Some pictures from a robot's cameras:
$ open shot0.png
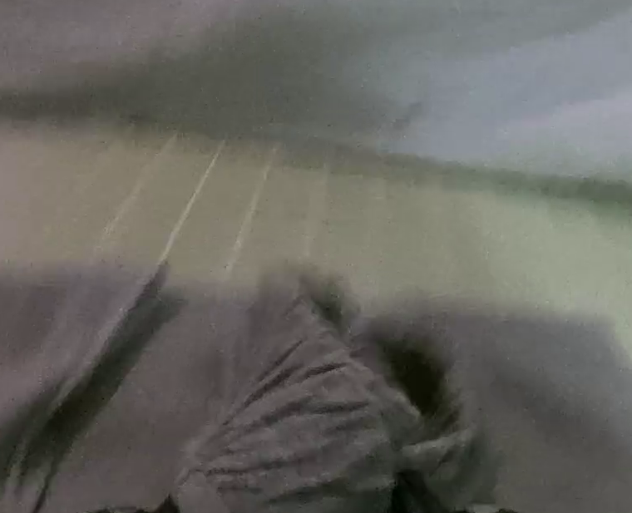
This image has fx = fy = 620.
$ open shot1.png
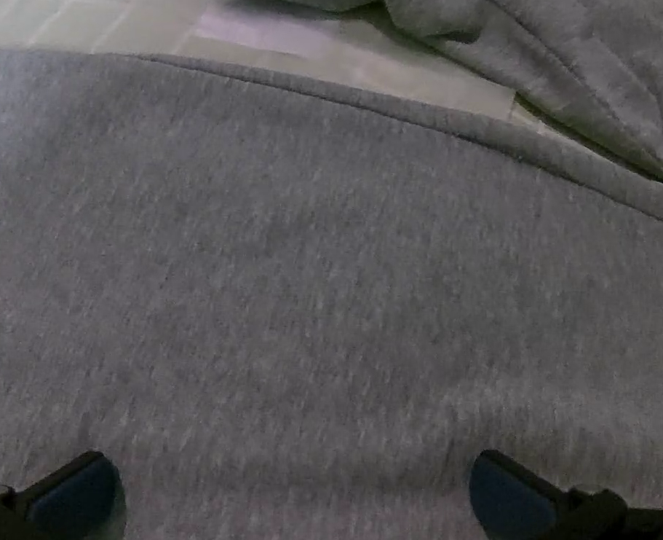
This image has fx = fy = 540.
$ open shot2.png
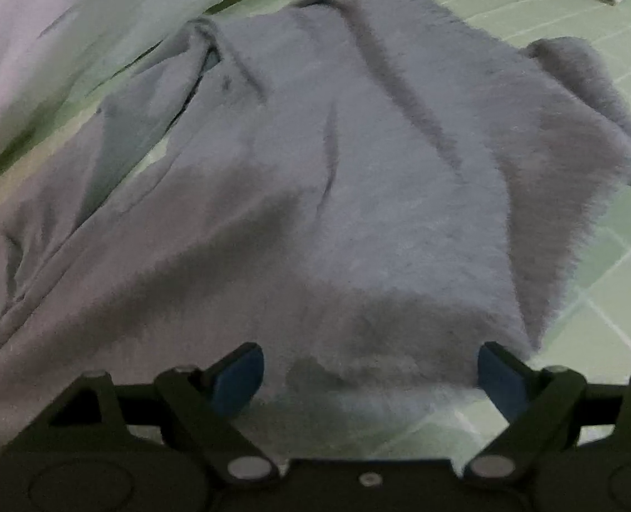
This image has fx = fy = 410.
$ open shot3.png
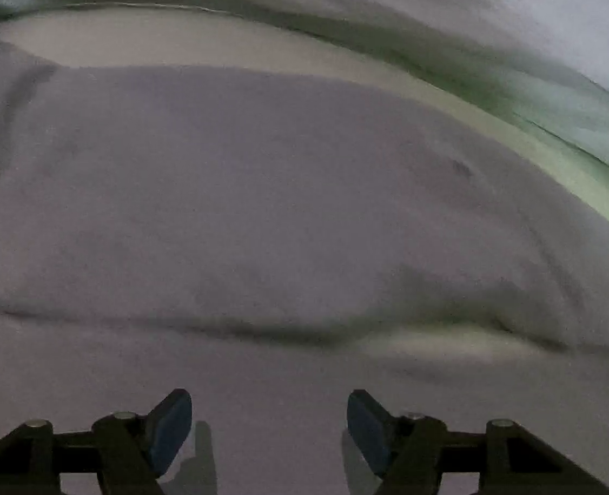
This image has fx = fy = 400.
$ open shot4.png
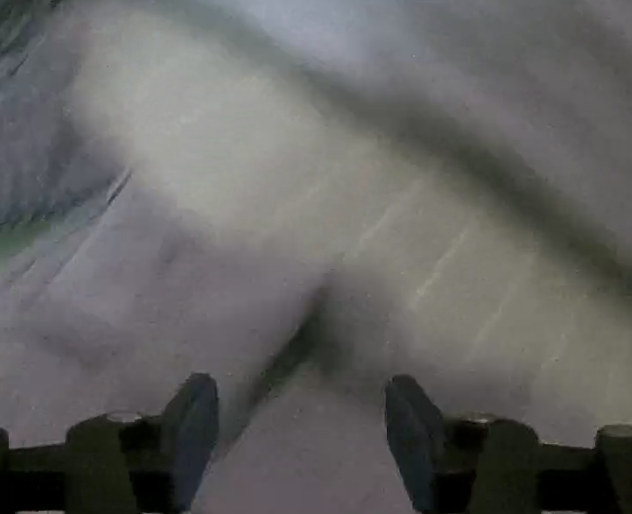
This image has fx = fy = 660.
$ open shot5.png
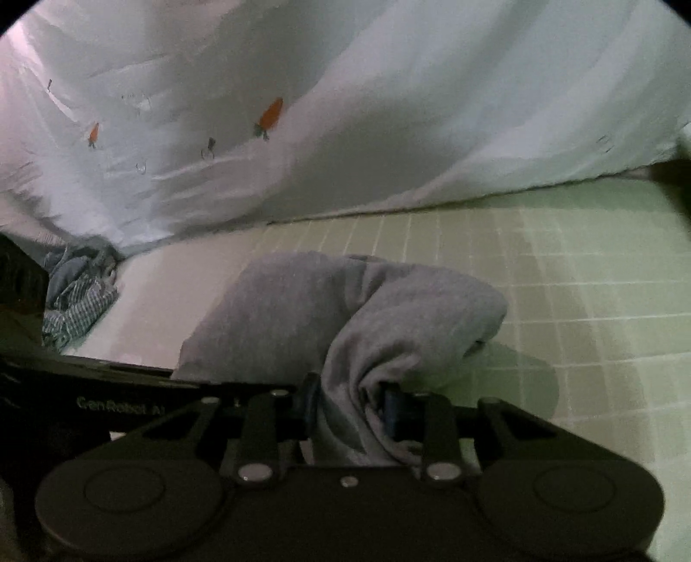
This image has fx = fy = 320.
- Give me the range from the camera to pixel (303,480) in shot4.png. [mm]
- 249 millimetres
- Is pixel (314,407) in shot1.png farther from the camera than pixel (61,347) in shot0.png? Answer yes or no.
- no
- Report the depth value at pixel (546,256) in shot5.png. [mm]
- 257 millimetres
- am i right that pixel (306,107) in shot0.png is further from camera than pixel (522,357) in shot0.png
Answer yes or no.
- yes
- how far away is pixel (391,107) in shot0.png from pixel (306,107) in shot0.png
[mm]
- 57 millimetres
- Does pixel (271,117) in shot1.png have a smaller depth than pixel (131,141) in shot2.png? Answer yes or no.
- yes
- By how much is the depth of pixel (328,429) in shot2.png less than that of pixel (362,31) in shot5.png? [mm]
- 108 millimetres
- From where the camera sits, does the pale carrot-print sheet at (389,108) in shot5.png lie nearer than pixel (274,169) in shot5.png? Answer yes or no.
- yes
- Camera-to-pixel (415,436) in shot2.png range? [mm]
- 131 millimetres
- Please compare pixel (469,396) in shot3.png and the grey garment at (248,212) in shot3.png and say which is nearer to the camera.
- pixel (469,396) in shot3.png
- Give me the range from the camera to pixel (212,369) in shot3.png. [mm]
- 181 millimetres
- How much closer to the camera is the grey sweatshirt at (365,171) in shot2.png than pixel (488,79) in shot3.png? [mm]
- 181 millimetres
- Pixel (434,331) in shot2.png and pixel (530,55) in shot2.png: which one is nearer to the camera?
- pixel (434,331) in shot2.png
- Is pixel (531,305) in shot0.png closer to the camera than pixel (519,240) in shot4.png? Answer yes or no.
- yes
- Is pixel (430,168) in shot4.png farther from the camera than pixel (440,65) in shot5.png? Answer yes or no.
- yes
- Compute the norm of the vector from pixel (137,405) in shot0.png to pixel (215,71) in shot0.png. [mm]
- 274 millimetres
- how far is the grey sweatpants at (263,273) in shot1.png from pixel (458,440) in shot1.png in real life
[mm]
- 77 millimetres
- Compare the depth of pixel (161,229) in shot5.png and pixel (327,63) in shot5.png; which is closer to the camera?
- pixel (327,63) in shot5.png
